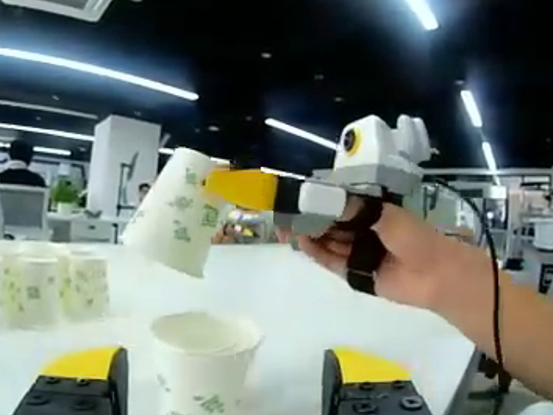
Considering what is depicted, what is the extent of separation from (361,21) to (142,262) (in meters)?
2.939

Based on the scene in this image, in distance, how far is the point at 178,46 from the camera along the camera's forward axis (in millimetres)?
3242

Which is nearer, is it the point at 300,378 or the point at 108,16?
the point at 300,378

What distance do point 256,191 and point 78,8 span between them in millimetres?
2919

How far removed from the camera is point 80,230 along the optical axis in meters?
2.611

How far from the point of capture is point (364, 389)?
8.0 centimetres

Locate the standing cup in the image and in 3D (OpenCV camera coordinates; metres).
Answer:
[202,376], at (-0.038, 0.093, 0.161)

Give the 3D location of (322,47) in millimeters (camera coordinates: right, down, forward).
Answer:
(536, -1703, 3242)

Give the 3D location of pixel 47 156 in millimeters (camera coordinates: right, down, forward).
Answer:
(-3957, -884, 4719)

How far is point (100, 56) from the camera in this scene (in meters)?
3.310

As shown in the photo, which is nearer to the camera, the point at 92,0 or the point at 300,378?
the point at 300,378

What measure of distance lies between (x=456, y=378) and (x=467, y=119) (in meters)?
5.277

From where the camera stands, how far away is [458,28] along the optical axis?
2.510 meters

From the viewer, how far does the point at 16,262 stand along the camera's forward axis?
0.961 feet

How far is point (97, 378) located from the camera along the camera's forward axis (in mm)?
75

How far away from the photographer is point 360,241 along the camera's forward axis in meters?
0.286

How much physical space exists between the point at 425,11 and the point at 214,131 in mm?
4005

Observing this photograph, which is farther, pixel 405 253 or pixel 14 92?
pixel 14 92

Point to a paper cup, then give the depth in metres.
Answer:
(175,214), 0.230 metres
